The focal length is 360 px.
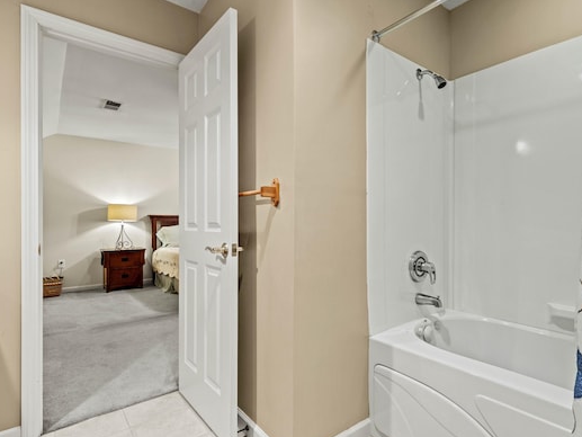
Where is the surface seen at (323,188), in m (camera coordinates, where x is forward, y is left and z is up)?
(1.66, -0.15, 0.14)

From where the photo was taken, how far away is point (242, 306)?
1.95 metres

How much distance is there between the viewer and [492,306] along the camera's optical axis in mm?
2141

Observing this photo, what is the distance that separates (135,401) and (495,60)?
3.03 meters

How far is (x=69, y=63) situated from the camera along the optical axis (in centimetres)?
314

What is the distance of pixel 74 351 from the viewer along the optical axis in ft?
10.2

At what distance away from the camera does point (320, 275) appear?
1650 millimetres

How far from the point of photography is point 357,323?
70.9 inches

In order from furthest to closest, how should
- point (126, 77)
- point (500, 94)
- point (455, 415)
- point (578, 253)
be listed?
point (126, 77), point (500, 94), point (578, 253), point (455, 415)

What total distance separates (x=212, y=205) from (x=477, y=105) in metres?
1.75

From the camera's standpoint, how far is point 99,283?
19.9 feet

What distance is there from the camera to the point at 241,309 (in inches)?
77.4

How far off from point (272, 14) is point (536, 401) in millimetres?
1899

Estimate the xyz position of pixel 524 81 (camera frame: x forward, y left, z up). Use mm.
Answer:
(2002, -1336, 783)

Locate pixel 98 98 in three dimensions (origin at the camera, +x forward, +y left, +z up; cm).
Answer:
(403, 207, 129)

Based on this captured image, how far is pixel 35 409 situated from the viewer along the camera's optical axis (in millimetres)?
1861

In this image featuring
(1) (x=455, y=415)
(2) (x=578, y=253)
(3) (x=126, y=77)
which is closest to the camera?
(1) (x=455, y=415)

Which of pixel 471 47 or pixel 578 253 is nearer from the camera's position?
pixel 578 253

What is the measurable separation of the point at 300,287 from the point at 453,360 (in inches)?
28.3

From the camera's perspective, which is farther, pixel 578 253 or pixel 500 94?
pixel 500 94

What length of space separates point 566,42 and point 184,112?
217 cm

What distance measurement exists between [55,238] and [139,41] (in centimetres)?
466

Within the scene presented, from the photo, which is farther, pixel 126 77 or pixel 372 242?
pixel 126 77
